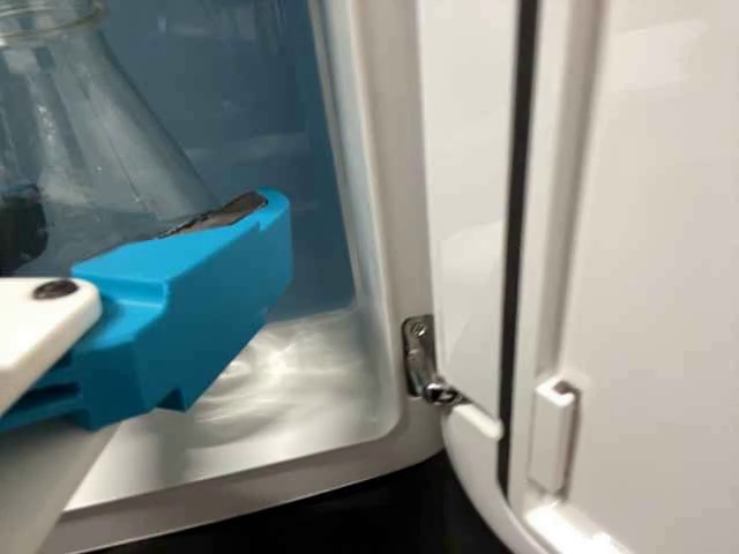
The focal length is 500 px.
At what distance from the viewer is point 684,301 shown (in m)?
0.092

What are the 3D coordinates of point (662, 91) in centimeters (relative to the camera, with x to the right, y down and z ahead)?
(4.8, -3.0, 8.2)

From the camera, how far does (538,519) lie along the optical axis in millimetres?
149

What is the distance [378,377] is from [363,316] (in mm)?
40

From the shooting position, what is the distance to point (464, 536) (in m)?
0.178

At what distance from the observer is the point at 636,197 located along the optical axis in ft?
0.302

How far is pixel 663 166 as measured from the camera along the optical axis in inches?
3.40

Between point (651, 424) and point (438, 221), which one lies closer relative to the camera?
point (651, 424)

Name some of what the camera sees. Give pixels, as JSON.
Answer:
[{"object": "flask", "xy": [81, 128]}]

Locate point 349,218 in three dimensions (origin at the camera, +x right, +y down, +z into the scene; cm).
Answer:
(-0.7, -2.7, 22.6)

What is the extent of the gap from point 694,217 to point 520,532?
0.114 metres

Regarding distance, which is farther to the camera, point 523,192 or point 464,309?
point 464,309

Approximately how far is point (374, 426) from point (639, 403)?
0.105 m

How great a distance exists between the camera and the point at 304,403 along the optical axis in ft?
0.687

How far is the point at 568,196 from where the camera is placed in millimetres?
101

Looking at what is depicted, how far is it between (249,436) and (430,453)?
2.82 inches

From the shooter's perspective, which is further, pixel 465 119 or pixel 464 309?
pixel 464 309

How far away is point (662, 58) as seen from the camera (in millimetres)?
80
